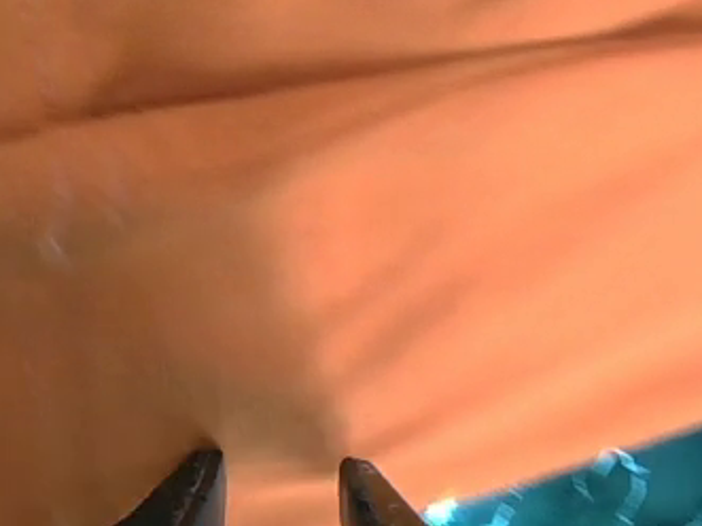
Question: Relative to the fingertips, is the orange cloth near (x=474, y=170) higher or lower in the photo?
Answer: Higher

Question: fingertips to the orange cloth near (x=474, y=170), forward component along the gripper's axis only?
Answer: 2.6 cm

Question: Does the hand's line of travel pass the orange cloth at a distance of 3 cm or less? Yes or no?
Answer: No

